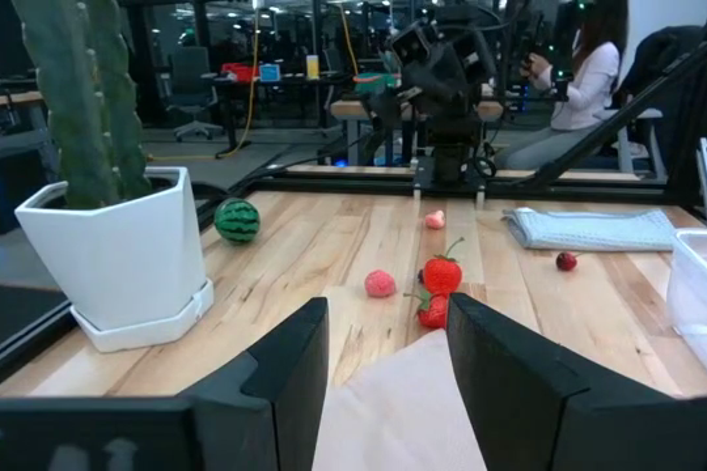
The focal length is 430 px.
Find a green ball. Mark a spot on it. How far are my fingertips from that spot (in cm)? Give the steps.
Where the fingertips would meet: at (385, 313), depth ≈ 11.0 cm
Green ball: at (236, 219), depth ≈ 57.1 cm
Ahead = object depth − fingertip depth = 57.1 − 11.0 = 46.1 cm
Right of the fingertips ≈ -15.8 cm
Down from the fingertips ≈ -4.6 cm
Total distance = √(ahead² + right² + down²) = √(46.1² + (-15.8)² + (-4.6)²) = 48.9 cm
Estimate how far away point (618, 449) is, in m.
0.047
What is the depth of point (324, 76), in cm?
354.0
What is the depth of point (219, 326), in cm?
41.7
